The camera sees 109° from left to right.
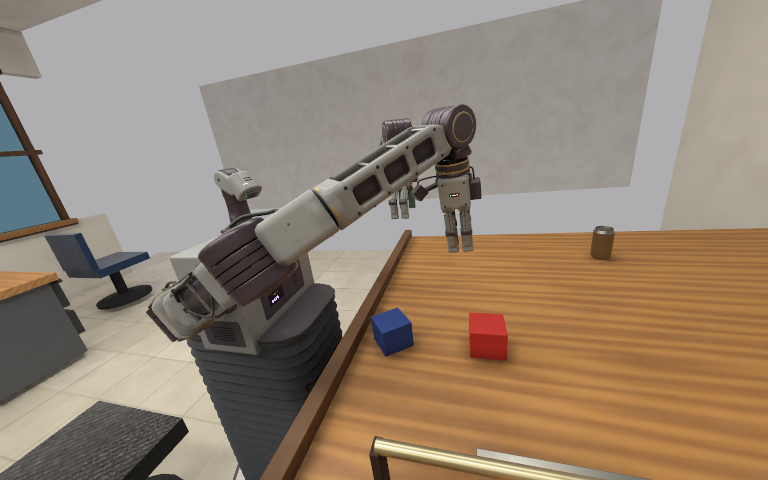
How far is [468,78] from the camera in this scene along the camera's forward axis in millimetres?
5798

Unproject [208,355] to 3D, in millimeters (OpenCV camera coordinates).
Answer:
(-533, 351, 846)

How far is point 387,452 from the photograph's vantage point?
415 millimetres

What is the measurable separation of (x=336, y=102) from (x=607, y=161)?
6.023m

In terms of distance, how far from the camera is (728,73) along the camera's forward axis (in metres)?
1.726

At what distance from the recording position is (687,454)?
0.475 m

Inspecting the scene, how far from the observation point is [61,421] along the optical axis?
1.806m

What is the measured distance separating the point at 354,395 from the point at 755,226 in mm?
2415

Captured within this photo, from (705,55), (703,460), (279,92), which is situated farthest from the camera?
(279,92)

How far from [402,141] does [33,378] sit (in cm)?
342.0

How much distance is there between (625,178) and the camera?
5715 millimetres

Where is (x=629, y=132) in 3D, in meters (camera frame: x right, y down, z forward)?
(4.795, -2.100, 5.435)

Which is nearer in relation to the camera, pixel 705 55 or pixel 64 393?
pixel 705 55

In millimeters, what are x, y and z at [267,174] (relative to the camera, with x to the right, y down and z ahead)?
(-3270, -1838, 7810)

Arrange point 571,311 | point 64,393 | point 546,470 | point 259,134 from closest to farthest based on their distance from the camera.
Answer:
point 546,470, point 571,311, point 64,393, point 259,134

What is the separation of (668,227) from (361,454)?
2.964 meters

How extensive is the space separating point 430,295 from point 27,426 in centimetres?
278.0

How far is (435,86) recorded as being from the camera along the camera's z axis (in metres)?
6.002

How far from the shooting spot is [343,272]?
344.0 cm

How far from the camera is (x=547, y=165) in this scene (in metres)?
5.989

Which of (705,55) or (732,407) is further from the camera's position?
(705,55)

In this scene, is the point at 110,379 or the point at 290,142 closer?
the point at 110,379

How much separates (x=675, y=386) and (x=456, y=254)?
2.789ft
